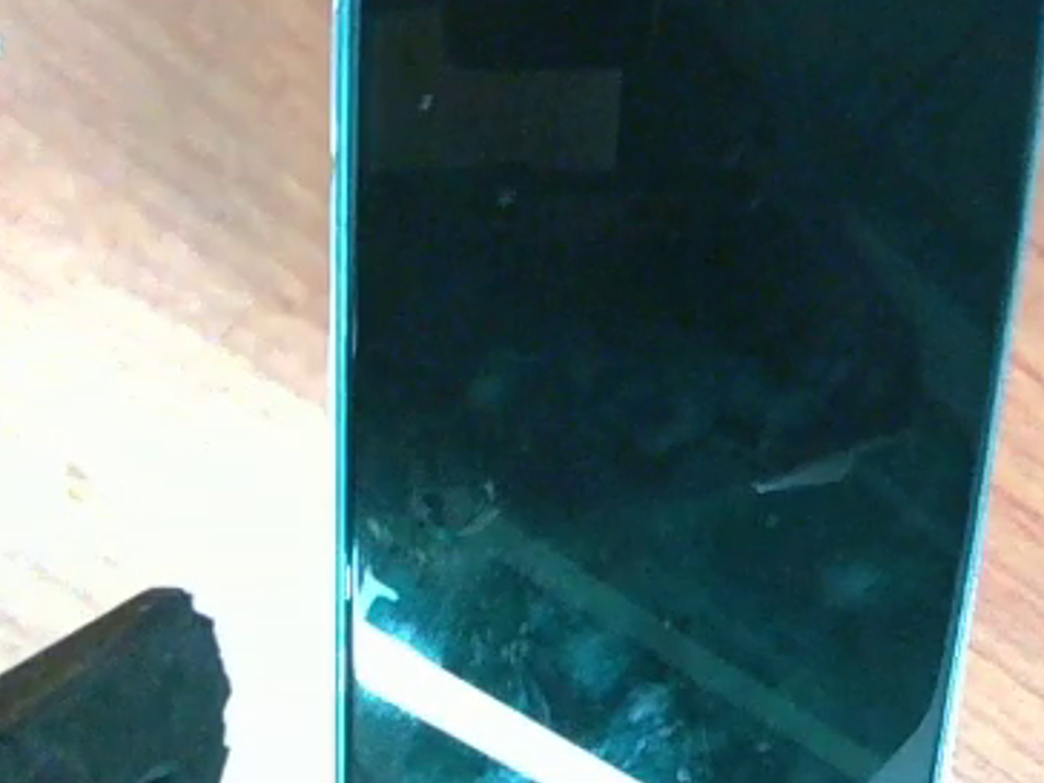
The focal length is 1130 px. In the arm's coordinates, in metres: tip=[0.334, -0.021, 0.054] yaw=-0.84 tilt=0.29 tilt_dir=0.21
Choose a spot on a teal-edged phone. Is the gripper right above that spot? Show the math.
Teal-edged phone: at (684, 216)
Spot straight below the gripper: (632, 504)
Gap right in the picture ≈ 0.006 m
Gap up in the picture ≈ 0.034 m
Picture right, in the arm's axes = (cos(yaw), sin(yaw)) = (cos(-0.84), sin(-0.84)) = (0.667, -0.745)
Picture up, in the arm's axes = (-sin(yaw), cos(yaw)) = (0.745, 0.667)
Move = gap right × picture right + gap up × picture up = 0.006 × (0.667, -0.745) + 0.034 × (0.745, 0.667) = (0.029, 0.018) m
Target = tip + move = (0.334, -0.021) + (0.029, 0.018) = (0.363, -0.003) m
Length of the move = √(0.029² + 0.018²) = 0.034 m
Lined up (within 0.02 m)? 0.034 ≥ 0.02, so no
